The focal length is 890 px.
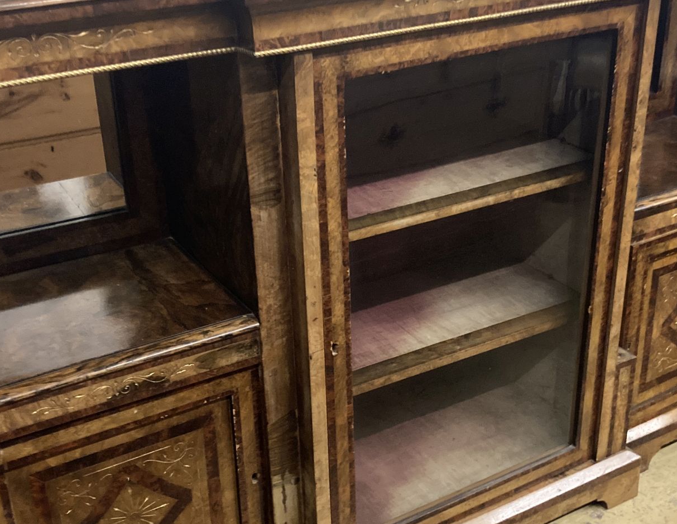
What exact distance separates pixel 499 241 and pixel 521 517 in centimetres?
45

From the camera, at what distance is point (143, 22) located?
0.90 m

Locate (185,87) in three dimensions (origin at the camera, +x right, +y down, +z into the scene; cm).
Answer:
(-19, -22, 113)

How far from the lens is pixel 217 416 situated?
1.15 metres

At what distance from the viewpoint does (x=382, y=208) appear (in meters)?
1.19

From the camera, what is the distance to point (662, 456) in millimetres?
1702

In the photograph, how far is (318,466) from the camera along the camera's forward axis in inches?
47.5

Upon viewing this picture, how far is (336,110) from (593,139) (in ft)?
1.43

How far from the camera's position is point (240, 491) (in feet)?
3.97

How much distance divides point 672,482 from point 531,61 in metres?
0.86

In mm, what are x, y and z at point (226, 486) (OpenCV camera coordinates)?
(-152, 305, 1200)

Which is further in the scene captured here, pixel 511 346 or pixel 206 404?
pixel 511 346

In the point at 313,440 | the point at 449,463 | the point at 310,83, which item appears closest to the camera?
the point at 310,83

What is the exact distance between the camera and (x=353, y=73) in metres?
1.02

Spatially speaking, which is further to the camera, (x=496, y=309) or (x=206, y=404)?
(x=496, y=309)

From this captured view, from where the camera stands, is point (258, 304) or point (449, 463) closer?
point (258, 304)

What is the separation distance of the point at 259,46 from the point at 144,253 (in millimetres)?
463

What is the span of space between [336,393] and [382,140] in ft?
1.17

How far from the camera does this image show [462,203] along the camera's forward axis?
1.22 m

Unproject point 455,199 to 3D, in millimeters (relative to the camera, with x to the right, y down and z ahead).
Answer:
(159, -85, 1223)

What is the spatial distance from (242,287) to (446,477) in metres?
0.50

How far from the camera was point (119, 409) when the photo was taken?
1068mm

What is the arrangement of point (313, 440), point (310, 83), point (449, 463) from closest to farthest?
point (310, 83) → point (313, 440) → point (449, 463)
